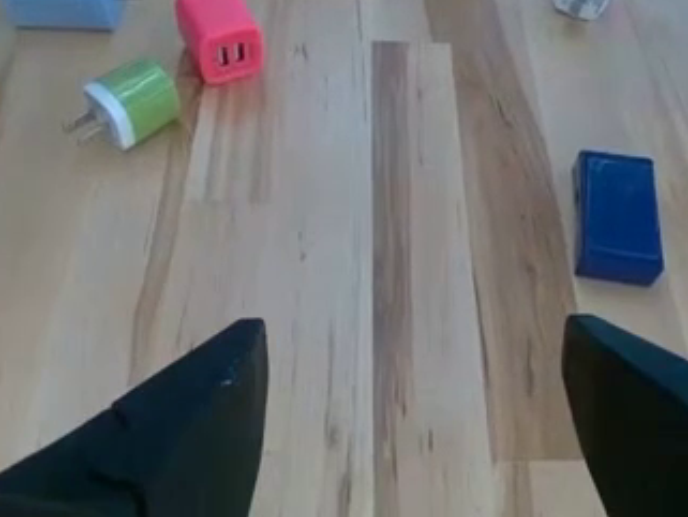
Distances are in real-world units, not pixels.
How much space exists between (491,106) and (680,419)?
0.994 ft

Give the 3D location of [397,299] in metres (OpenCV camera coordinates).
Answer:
(0.023, 0.017, 0.298)

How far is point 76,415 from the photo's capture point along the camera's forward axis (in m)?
0.268

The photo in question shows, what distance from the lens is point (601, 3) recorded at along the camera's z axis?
0.385m

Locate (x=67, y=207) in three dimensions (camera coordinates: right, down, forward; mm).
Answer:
(-126, -24, 319)

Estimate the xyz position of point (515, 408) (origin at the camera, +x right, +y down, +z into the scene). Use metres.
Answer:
(0.067, 0.058, 0.273)

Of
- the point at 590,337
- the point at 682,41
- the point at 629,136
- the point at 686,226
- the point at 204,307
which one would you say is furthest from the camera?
the point at 682,41

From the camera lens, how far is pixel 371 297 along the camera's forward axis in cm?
29.8

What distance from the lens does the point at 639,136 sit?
35.0cm

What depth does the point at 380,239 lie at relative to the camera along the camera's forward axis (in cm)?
31.4

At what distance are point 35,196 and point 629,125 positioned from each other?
295 mm

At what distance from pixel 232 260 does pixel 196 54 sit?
11.4 cm

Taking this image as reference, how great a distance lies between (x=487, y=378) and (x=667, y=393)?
205 mm

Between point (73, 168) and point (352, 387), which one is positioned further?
point (73, 168)

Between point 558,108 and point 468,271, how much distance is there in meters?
0.116

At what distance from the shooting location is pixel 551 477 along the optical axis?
0.849ft

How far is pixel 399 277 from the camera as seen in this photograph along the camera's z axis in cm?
30.3

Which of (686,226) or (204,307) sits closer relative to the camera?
(204,307)

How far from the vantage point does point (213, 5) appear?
1.135 feet

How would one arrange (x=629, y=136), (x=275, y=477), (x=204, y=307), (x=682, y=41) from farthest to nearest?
(x=682, y=41) > (x=629, y=136) > (x=204, y=307) > (x=275, y=477)

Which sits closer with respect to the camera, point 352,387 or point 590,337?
point 590,337

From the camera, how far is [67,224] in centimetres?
31.4

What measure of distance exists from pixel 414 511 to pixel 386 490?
12 mm
